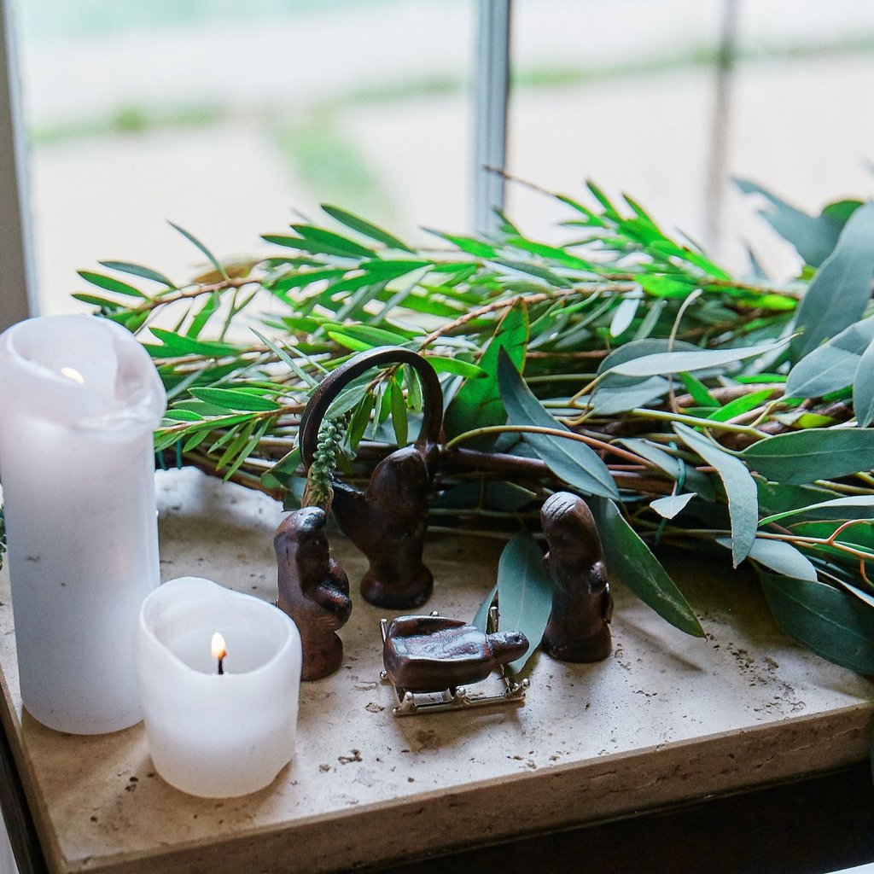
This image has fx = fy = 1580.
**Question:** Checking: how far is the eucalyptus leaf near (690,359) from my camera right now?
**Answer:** approx. 33.2 in

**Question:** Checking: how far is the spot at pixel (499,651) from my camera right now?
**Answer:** approx. 29.1 in

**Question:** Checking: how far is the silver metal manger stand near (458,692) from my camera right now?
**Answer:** approx. 29.5 in

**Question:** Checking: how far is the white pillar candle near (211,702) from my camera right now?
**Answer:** approx. 26.1 in

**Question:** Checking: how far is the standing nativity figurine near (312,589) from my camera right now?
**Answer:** approx. 29.2 in

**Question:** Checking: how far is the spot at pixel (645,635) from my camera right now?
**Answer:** approx. 31.7 in

